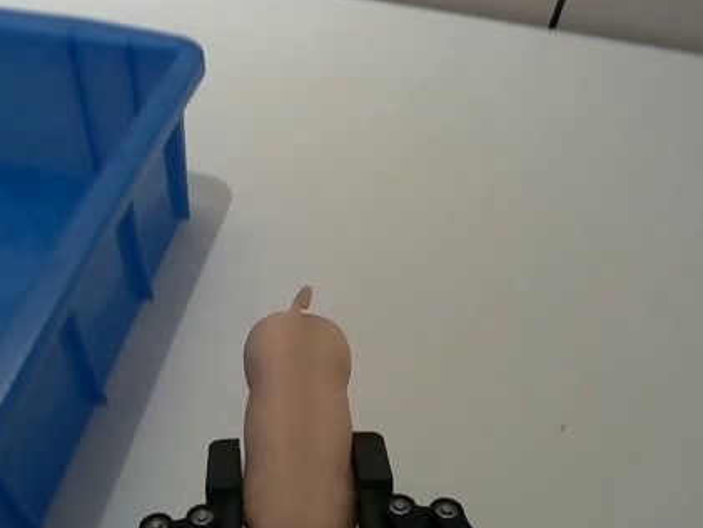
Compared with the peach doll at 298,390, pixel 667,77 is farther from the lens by 0.232 metres.
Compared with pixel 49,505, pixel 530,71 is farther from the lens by 0.205 metres.
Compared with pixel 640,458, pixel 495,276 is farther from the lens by 0.049 metres.
